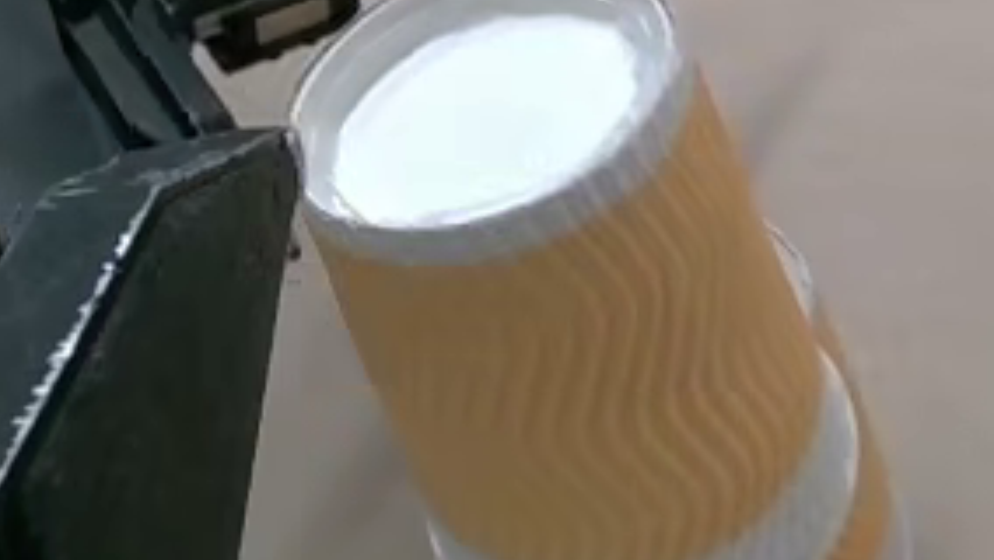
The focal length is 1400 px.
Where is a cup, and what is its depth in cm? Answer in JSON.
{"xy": [617, 407], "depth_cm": 19.3}
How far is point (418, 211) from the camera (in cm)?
18.3
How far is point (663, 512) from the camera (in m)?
0.202
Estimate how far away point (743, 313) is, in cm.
20.1
